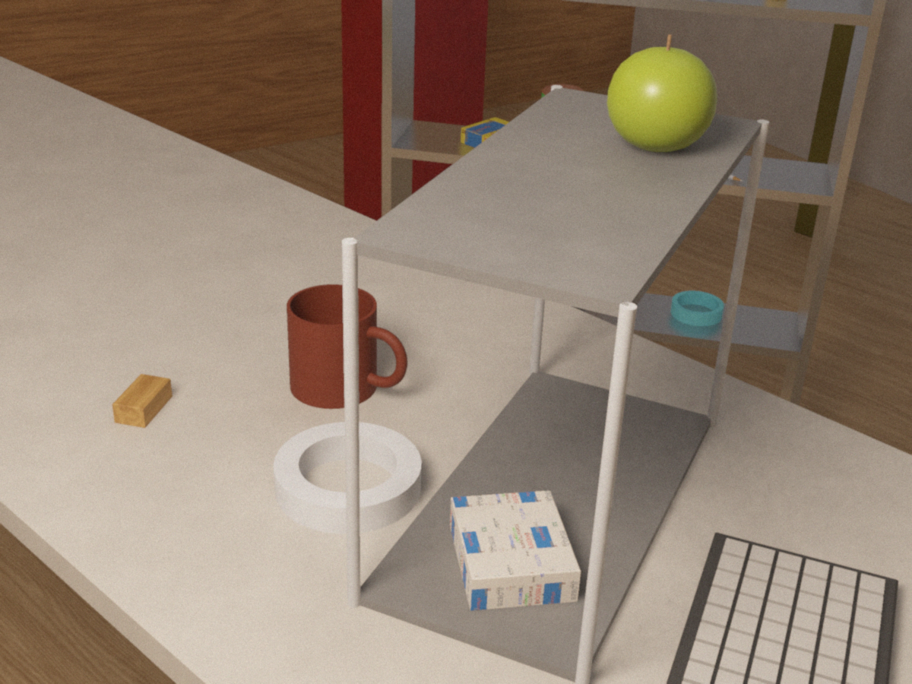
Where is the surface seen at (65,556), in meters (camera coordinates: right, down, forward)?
(-0.279, 0.154, 0.829)

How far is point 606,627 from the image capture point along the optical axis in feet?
2.535

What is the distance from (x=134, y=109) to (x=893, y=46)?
2234 millimetres

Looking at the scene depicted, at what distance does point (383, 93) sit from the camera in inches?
77.41

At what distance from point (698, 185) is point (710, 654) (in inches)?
11.89

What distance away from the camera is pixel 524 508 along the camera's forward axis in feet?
2.741

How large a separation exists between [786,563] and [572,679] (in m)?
0.189

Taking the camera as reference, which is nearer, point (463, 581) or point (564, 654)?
point (564, 654)

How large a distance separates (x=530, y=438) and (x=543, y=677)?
0.852ft

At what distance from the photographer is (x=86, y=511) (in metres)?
0.872

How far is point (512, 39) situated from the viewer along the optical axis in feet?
13.250

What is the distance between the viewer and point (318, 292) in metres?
1.030

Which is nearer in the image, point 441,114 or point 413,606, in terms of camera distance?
point 413,606

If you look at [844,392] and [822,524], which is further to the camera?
[844,392]

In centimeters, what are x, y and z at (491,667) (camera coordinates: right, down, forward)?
(2.3, 21.0, 74.8)

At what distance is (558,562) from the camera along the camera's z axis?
785mm

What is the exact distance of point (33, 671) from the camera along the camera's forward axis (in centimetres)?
173.4
